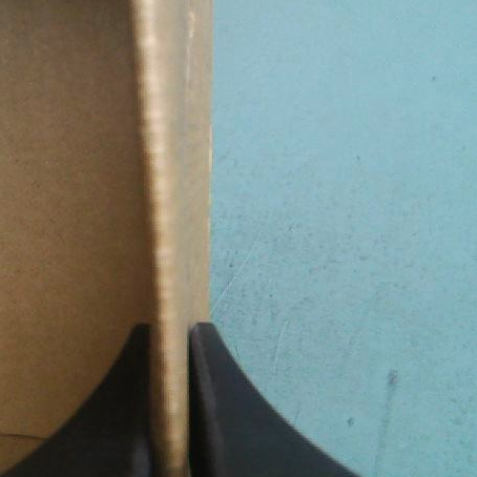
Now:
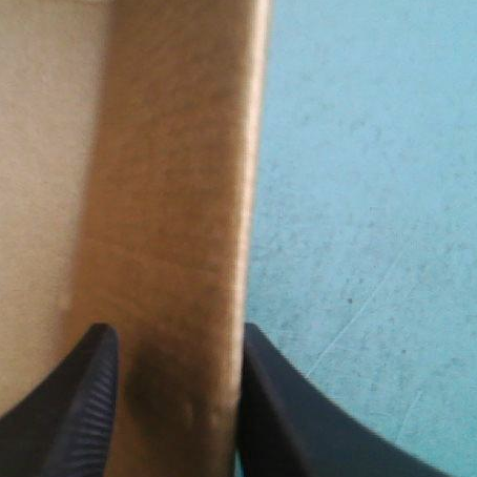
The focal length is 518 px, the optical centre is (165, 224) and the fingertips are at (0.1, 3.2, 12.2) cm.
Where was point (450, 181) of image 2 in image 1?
[284, 187]
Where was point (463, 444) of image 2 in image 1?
[322, 357]
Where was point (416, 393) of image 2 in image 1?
[283, 323]
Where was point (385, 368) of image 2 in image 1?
[260, 307]
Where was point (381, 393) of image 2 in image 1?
[260, 325]
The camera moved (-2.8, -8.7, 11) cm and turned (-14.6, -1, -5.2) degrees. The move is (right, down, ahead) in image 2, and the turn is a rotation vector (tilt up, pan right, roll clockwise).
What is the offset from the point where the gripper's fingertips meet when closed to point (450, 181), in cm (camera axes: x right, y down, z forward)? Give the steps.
Match in image 1: (284, 187)
Lens distortion: small
Corrected for the turn = (284, 187) rotated by (14.6, 1, 5.2) degrees = (309, 61)
Disparity in x = 309 - 450 = -141 px
Pixels from centre = 309 - 165 = 144 px
Depth = (focal length * move right - pixels from centre * move ahead) / disparity = (518 * (-2.8) - 144 * 11) / (-141) = (-1450.4 - 1584) / (-141) = -3034.4 / (-141) = 21.5 cm
Right of the camera = (x - centre x) * depth / focal length = (450 - 165) * 21.5 / 518 = 11.8 cm
Down from the camera = (y - centre y) * depth / focal length = (181 - 224) * 21.5 / 518 = -1.8 cm
From the fingertips = (right, down, depth) - fingertips = (11.8, -1.8, 21.5) - (0.1, 3.2, 12.2) = (11.7, -5.0, 9.3) cm
Would the fingertips close on that exact spot? no
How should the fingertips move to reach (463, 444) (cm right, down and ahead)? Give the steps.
Match in image 1: (322, 357)
Lens distortion: small
Corrected for the turn = (322, 357) rotated by (14.6, 1, 5.2) degrees = (320, 236)
Disparity in y = 236 - 444 = -208 px
Pixels from centre = 236 - 224 = 12 px
Depth = (focal length * move down - pixels from centre * move ahead) / disparity = (518 * (-8.7) - 12 * 11) / (-208) = (-4506.6 - 132) / (-208) = -4638.6 / (-208) = 22.3 cm
Right of the camera = (x - centre x) * depth / focal length = (463 - 165) * 22.3 / 518 = 12.8 cm
Down from the camera = (y - centre y) * depth / focal length = (444 - 224) * 22.3 / 518 = 9.5 cm
From the fingertips = (right, down, depth) - fingertips = (12.8, 9.5, 22.3) - (0.1, 3.2, 12.2) = (12.7, 6.3, 10.1) cm
Would the fingertips close on that exact spot? no
